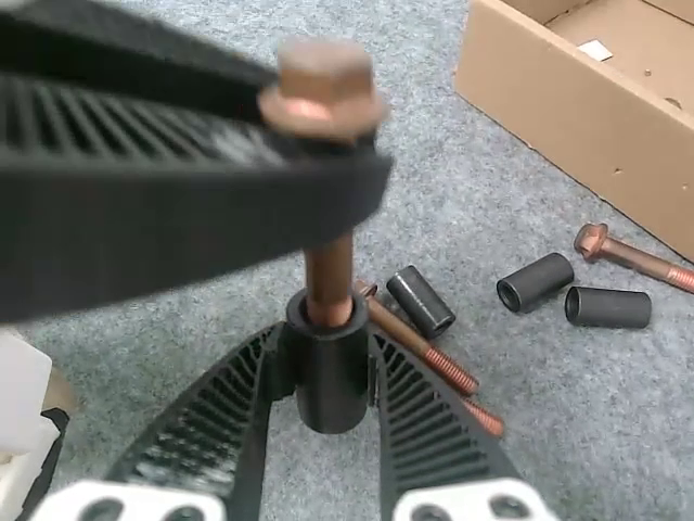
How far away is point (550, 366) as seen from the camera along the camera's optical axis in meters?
0.233

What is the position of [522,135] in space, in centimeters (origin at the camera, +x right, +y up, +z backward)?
(10.7, 7.1, -29.5)

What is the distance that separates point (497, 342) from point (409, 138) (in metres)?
0.135

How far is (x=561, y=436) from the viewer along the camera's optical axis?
0.713 ft

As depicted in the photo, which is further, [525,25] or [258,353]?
[525,25]

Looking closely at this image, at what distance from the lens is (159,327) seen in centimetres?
24.2

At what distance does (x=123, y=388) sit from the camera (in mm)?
228

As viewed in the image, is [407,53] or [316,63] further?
[407,53]

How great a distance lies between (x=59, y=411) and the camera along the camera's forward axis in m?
0.221

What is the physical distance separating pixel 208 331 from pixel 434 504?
18.5cm

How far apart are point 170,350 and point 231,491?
6.77 inches

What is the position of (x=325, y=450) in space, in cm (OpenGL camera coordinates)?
(-0.7, -8.6, -21.6)

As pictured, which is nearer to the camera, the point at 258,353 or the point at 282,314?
the point at 258,353

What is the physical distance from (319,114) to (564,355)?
0.654 feet

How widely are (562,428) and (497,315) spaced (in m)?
0.057

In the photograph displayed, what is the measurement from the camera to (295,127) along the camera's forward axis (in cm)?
8.5

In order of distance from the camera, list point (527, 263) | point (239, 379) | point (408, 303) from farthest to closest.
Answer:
point (527, 263), point (408, 303), point (239, 379)

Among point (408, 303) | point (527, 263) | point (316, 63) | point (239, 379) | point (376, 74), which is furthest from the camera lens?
point (376, 74)

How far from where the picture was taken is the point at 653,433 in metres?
0.217

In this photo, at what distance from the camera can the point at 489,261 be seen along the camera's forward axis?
260 millimetres

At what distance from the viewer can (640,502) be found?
0.669 ft

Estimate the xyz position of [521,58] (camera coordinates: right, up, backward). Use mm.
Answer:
(95, 105, -264)

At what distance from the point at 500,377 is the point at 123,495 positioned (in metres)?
0.192
